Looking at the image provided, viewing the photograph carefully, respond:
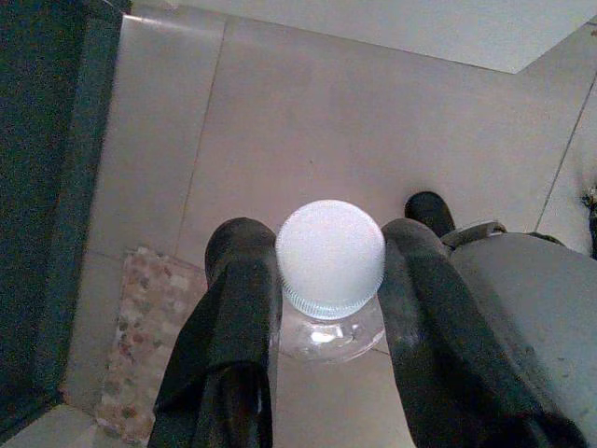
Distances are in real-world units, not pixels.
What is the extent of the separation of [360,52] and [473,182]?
27.0 cm

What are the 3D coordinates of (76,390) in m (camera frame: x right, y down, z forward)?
(-0.466, 0.343, 0.782)

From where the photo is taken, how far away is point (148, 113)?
0.690 m

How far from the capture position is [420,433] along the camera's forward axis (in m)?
0.073

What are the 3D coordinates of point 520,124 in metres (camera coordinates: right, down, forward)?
(0.329, -0.150, 0.573)

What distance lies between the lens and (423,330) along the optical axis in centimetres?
6.7

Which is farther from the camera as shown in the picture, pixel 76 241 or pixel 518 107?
pixel 76 241

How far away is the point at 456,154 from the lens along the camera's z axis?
0.593 m

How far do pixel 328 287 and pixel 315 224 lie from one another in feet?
0.049

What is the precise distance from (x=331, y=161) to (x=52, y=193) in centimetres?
50.3

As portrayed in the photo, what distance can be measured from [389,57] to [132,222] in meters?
0.539

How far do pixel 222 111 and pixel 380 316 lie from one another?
62.2cm

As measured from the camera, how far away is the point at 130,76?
688 millimetres

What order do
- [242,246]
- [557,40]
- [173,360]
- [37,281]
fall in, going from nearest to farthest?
[173,360]
[242,246]
[557,40]
[37,281]

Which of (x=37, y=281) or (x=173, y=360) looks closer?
(x=173, y=360)

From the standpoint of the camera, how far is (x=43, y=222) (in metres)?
0.681

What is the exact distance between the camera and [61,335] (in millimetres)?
749

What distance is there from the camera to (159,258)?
2.349 ft

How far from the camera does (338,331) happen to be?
10.2 centimetres

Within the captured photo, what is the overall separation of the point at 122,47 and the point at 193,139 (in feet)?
0.694

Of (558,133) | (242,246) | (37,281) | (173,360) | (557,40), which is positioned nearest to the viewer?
(173,360)

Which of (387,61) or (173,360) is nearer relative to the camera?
(173,360)

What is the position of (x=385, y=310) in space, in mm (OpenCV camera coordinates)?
(20, 21, 93)
